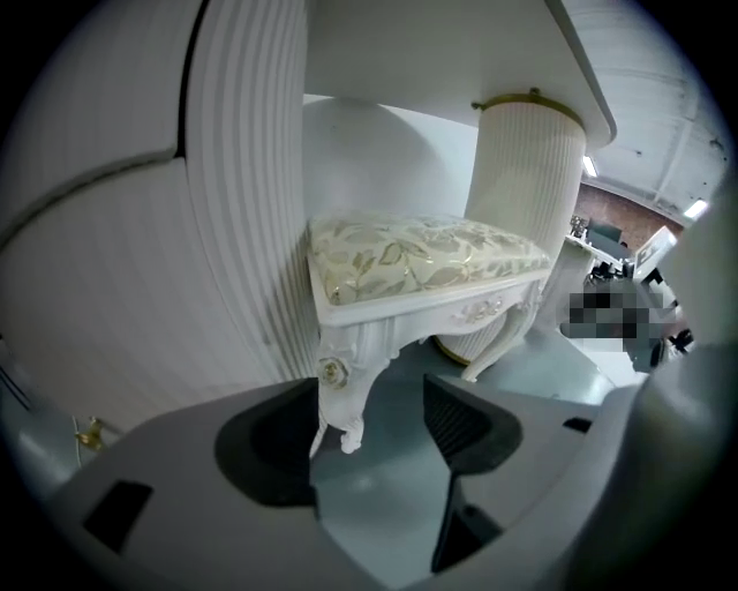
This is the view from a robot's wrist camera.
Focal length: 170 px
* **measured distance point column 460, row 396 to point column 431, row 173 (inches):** 27.9
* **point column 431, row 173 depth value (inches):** 21.2
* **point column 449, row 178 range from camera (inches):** 20.9
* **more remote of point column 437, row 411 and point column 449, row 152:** point column 449, row 152
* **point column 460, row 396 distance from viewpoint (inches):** 2.4
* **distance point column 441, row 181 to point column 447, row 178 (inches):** 1.1
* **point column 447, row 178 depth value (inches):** 20.9
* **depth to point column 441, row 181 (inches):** 21.3
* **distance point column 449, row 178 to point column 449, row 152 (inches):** 3.7
